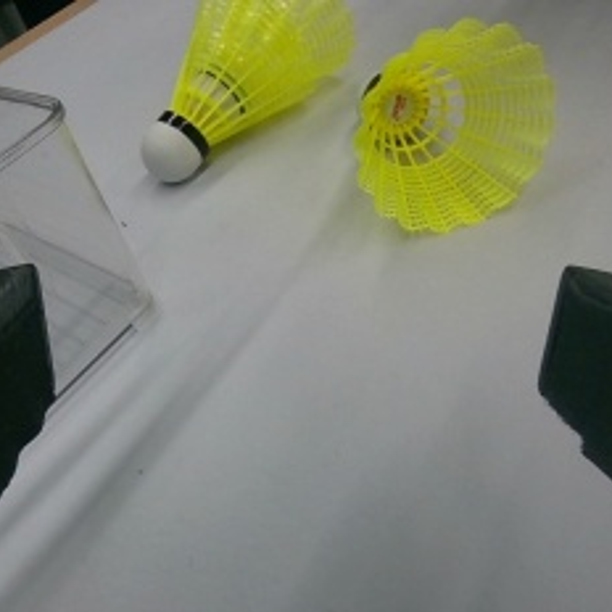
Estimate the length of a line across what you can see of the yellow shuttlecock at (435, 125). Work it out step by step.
Physical size ≈ 6.3 cm
Edge pixels: (362, 125), (552, 125)
Apparent size = 552 − 362 = 190 px
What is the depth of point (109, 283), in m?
0.185
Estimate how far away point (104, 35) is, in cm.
42.2
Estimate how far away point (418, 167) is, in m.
0.215
